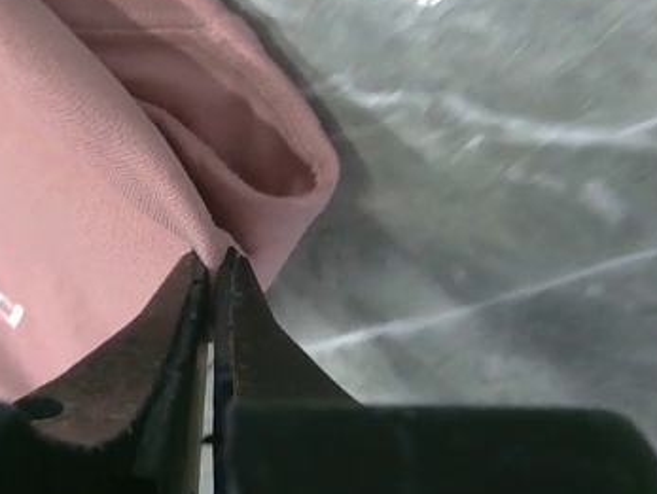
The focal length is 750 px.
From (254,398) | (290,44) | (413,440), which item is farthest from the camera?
(290,44)

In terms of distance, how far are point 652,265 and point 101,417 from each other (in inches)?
4.17

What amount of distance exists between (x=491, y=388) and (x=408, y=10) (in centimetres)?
8.4

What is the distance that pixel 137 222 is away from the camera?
17.8cm

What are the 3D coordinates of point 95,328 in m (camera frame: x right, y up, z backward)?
(-0.066, -0.023, -0.209)

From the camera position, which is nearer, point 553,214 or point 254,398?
point 254,398

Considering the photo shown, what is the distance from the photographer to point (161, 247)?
0.176 meters

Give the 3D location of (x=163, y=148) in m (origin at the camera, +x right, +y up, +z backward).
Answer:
(-0.036, 0.022, -0.160)

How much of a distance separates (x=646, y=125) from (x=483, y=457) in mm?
110

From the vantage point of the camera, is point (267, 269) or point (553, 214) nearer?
point (553, 214)

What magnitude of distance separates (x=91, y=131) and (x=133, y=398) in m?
0.106

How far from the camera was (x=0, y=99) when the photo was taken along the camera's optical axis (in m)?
0.183

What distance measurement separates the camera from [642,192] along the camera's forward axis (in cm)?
13.5

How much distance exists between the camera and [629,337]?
15.0cm

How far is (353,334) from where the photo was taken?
184 mm

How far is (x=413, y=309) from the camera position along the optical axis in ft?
0.564

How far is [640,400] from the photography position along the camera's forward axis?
155 mm

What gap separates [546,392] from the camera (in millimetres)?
165

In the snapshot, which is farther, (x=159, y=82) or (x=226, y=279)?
(x=159, y=82)

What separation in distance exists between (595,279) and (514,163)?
0.027 meters

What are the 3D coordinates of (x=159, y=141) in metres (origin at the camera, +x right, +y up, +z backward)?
(-0.037, 0.023, -0.160)

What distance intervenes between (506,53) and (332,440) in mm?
114

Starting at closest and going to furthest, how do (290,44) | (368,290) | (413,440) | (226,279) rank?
(413,440) → (226,279) → (290,44) → (368,290)
